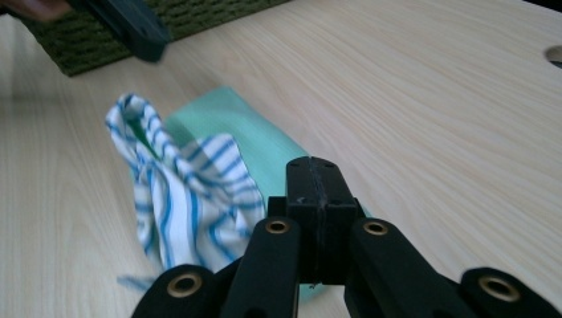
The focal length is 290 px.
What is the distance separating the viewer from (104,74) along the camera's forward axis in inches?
12.46

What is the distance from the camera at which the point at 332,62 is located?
0.298m

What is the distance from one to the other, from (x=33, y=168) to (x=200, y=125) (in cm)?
14.3

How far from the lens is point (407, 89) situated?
26.6cm

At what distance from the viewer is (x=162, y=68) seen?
0.316 meters

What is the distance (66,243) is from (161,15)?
25.7cm

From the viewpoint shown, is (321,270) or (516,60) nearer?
(321,270)

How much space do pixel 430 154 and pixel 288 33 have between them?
0.216 metres

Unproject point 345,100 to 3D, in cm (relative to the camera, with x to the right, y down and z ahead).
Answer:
(5.9, -5.3, 26.2)

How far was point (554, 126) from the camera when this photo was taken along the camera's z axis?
8.96 inches

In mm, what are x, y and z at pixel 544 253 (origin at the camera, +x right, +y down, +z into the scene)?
(156, 56, 170)

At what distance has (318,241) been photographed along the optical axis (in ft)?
0.249

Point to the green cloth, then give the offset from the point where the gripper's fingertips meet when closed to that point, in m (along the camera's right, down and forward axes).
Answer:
(244,133), offset (-0.038, -0.027, 0.120)

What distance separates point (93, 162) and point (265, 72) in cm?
17.7

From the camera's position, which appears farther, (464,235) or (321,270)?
(464,235)

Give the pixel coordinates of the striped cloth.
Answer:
(179, 192)

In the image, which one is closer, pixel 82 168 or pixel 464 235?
pixel 464 235

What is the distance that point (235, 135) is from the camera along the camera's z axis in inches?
9.09

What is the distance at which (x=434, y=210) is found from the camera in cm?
19.1
